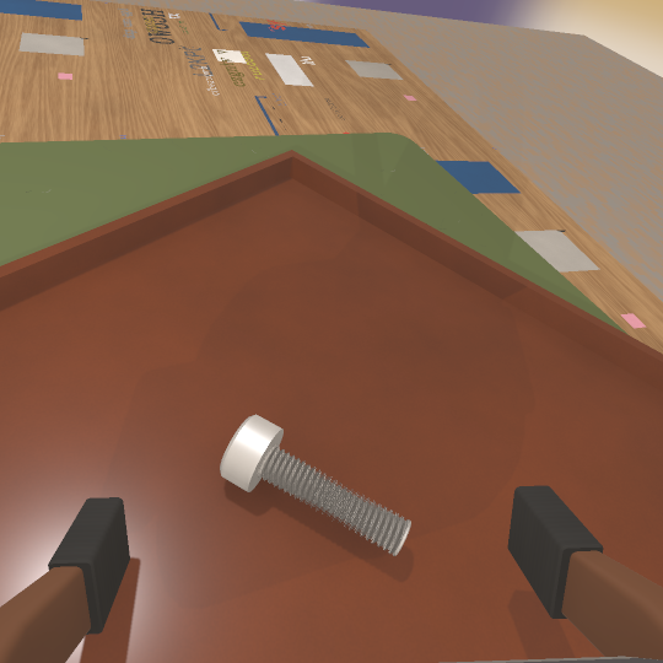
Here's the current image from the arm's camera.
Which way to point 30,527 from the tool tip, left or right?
left
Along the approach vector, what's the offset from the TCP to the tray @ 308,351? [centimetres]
about 8.8 cm
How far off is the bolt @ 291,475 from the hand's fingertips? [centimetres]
about 2.2 cm
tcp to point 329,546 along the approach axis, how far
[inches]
about 0.6 in
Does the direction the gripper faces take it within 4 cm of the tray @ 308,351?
yep
